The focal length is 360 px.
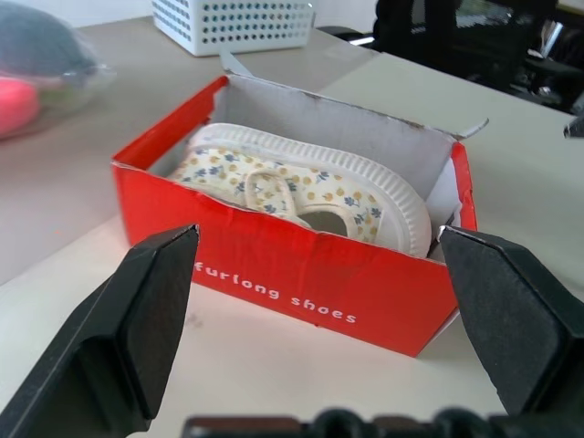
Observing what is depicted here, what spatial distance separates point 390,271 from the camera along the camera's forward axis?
0.173 meters

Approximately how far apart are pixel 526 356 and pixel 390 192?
150 mm

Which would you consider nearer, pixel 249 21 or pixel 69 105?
pixel 69 105

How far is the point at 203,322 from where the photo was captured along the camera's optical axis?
0.691 feet

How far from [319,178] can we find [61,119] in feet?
0.889

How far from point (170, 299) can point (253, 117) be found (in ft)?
0.808

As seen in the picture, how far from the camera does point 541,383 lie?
0.207 ft

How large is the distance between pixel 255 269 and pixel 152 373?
131mm

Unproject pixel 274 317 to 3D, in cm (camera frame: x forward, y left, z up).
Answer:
(22.1, 1.0, -6.1)

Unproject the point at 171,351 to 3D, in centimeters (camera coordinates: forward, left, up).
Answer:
(7.8, 2.6, -2.9)

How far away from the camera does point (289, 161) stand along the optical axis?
22.6 cm

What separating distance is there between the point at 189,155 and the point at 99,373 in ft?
0.652

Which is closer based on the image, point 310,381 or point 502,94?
point 310,381

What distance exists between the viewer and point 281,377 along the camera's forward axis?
0.633 ft

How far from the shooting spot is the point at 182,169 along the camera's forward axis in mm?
235

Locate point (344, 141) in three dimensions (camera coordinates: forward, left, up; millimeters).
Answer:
(291, -43, 62)

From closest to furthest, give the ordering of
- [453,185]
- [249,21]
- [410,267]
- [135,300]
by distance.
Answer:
[135,300] < [410,267] < [453,185] < [249,21]

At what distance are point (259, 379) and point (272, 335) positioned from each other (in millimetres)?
28

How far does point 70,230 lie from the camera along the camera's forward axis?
245 millimetres

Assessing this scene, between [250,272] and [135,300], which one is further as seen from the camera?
[250,272]

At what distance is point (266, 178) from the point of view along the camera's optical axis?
219mm

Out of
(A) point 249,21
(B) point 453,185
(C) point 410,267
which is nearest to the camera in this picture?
(C) point 410,267

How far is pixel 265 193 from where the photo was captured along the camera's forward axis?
8.37 inches
